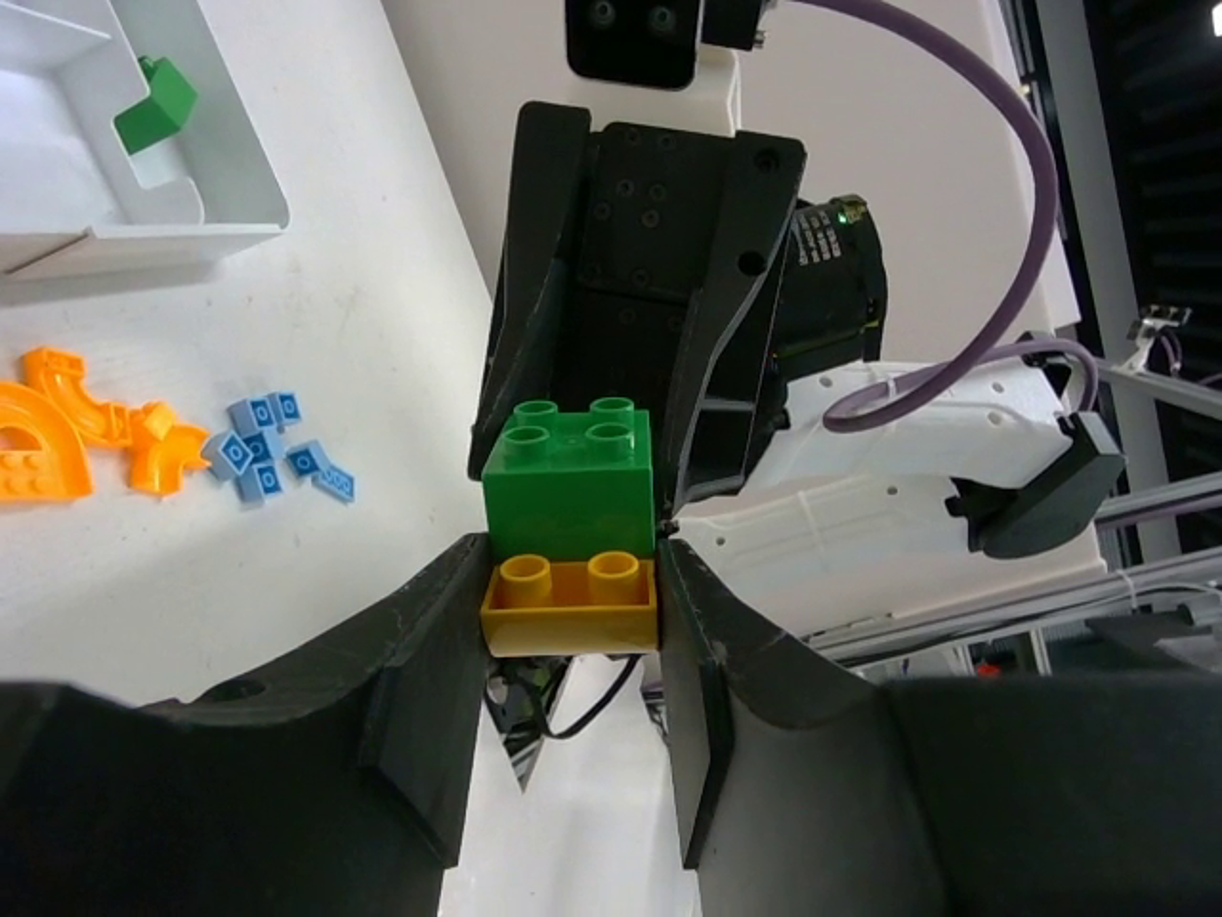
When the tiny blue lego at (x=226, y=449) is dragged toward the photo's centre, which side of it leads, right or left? Right
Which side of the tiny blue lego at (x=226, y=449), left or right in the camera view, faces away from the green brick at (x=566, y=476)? Left
